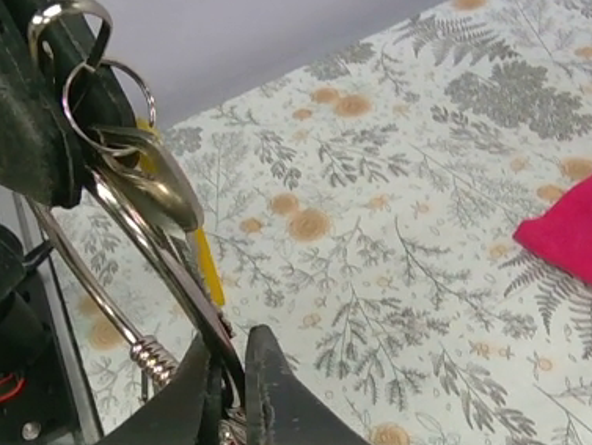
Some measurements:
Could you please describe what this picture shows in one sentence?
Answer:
A close-up wrist or gripper camera view shows shiny metal rings and rods beside dark gripper parts, above a pale surface printed with grey leaves and orange-tan round shapes, with part of a bright pinkish-red item at the right edge.
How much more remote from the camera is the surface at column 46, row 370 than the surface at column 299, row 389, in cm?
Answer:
~38.7 centimeters
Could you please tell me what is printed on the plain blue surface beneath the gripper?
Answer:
It's whitish, with a leafy print.
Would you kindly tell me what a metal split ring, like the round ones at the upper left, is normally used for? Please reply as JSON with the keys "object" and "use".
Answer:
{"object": "metal split ring", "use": "holding keys or small items together"}
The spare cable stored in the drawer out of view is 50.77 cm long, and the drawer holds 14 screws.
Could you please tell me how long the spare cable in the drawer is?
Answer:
50.77 cm
